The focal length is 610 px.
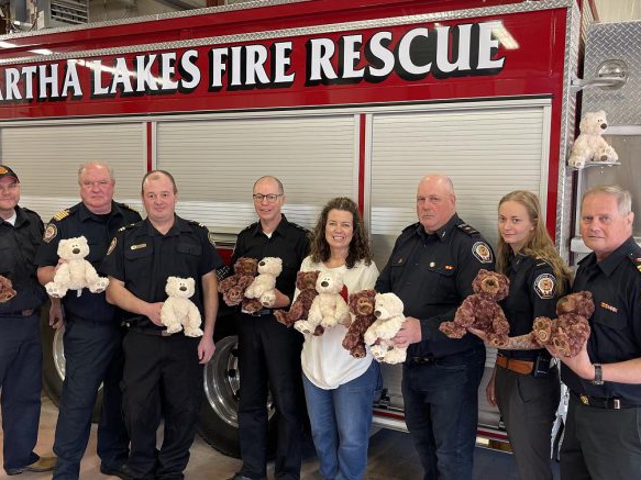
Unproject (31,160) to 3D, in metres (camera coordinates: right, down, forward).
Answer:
(-2.38, -0.65, 5.00)

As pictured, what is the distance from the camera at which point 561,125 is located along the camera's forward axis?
327 centimetres

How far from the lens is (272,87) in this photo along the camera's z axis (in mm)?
3999

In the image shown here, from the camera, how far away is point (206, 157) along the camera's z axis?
4.27 meters

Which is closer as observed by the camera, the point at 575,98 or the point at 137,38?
the point at 575,98

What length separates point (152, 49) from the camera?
438cm

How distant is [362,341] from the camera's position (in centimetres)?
292

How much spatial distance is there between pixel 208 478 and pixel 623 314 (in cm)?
278

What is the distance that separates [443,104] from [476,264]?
3.46 feet

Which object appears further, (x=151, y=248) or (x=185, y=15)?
(x=185, y=15)

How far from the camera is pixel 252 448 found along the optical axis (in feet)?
12.3

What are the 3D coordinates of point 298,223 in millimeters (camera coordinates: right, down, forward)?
(-144, -108, 4002)

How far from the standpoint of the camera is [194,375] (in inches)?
140

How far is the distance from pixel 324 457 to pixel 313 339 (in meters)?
0.64

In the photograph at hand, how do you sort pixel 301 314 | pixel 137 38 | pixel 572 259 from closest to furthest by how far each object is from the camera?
1. pixel 301 314
2. pixel 572 259
3. pixel 137 38

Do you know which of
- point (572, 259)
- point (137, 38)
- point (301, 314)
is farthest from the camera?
point (137, 38)

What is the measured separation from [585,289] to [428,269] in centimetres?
79

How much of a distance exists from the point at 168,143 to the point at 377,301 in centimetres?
231

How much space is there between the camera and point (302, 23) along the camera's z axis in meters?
4.05

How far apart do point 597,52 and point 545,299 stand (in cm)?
192

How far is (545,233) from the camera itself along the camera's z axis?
9.53ft

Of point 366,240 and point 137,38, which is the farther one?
point 137,38

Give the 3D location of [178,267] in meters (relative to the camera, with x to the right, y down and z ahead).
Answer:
(-0.80, 0.16, 3.46)
